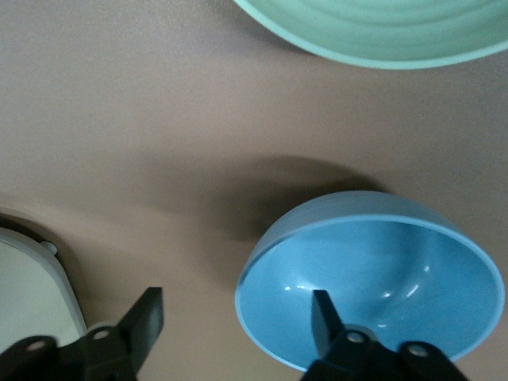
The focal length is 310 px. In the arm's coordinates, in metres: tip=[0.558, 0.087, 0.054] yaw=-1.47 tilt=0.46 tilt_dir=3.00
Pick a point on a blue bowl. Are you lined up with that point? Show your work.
Blue bowl: at (373, 277)
Going straight down, the gripper lands at: (237, 308)
Gap right in the image ≈ 0.084 m
Gap up in the image ≈ -0.022 m (measured in the arm's xy plane; from this camera angle, the point appears above the landing spot)
Image right, in the arm's axes = (cos(yaw), sin(yaw)) = (cos(-1.47), sin(-1.47)) = (0.101, -0.995)
Image up, in the arm's axes = (-sin(yaw), cos(yaw)) = (0.995, 0.101)
Move = gap right * image right + gap up * image up = 0.084 * (0.101, -0.995) + (-0.022) * (0.995, 0.101) = (-0.013, -0.086) m
Goal = tip + move = (0.558, 0.087) + (-0.013, -0.086) = (0.545, 0.001) m
Distance to move = sqrt((-0.013)^2 + (-0.086)^2) = 0.087 m
Lined up (within 0.02 m)? 0.087 >= 0.02, so no
